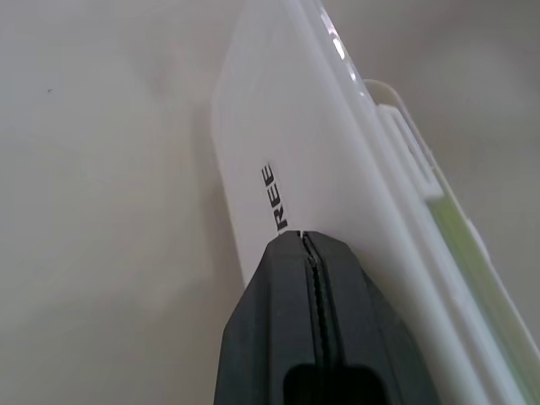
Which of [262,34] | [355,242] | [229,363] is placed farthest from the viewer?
[262,34]

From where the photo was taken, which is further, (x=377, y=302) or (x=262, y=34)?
(x=262, y=34)

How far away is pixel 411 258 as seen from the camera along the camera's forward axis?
78mm

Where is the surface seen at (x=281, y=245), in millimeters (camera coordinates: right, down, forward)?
(3, 9, 88)

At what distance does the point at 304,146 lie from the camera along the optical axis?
4.37 inches

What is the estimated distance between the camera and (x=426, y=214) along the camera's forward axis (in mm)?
82

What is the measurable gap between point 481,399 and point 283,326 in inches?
1.53

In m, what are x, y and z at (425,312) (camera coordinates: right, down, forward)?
(0.029, 0.021, 0.074)

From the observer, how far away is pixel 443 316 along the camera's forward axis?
0.240 feet

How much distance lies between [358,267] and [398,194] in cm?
1.7

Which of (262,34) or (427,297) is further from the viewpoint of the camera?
(262,34)

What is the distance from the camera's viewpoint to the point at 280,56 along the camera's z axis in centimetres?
12.2

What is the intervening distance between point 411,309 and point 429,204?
0.02 metres

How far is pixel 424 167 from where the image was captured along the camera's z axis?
0.10 meters

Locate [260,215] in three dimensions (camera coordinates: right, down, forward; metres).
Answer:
(-0.003, 0.005, 0.134)

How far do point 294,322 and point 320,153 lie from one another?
0.05m

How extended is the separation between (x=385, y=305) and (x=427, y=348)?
1.1 cm

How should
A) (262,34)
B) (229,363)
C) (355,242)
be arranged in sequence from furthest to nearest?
(262,34), (355,242), (229,363)

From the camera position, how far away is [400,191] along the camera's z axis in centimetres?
8.4

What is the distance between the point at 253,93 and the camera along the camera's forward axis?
14.1cm

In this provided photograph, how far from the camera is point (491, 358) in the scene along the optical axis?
0.230ft
